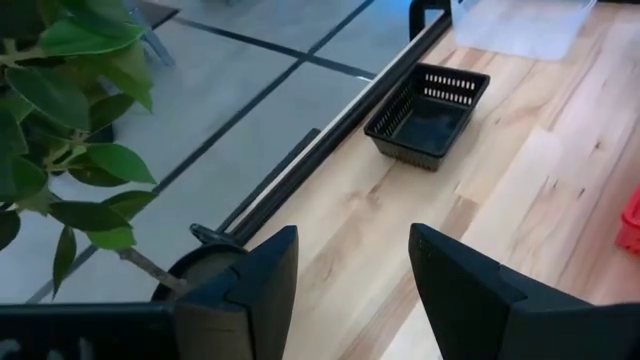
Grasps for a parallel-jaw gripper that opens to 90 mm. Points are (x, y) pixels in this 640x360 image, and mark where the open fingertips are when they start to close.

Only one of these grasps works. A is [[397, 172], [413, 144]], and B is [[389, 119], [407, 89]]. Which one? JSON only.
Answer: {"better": "A", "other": "too_narrow"}

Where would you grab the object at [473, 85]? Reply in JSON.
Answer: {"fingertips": [[452, 119], [472, 149]]}

